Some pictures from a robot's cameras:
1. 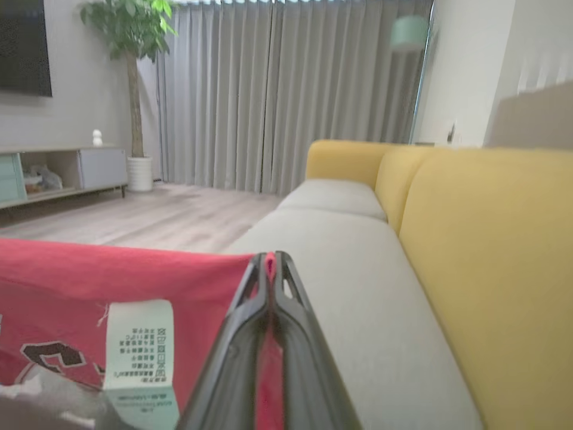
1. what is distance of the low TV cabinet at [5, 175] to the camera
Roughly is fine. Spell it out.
One hundred sixty-nine centimetres.
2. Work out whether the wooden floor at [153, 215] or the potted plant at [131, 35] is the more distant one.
The potted plant.
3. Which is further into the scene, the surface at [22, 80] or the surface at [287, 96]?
The surface at [287, 96].
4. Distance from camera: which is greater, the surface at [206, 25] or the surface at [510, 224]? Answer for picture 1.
The surface at [206, 25].
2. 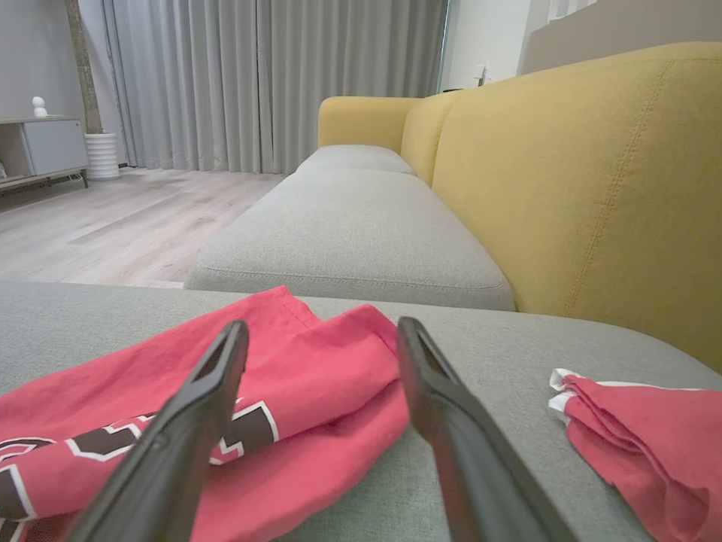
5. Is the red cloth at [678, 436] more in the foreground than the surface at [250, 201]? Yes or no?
Yes.
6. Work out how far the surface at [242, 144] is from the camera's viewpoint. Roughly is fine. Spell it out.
Three hundred forty-five centimetres.
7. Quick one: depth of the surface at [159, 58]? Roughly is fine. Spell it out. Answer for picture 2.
Three hundred nineteen centimetres.
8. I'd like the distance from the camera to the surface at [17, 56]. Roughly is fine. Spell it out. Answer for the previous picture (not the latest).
One hundred ninety-two centimetres.
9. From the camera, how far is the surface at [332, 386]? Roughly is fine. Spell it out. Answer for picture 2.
Twenty-one centimetres.
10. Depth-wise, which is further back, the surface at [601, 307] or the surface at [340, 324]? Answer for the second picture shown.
The surface at [601, 307].
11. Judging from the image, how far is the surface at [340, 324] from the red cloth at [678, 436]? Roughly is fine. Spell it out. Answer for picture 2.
Twenty centimetres.
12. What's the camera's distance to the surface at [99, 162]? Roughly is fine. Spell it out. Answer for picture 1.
Two hundred forty centimetres.
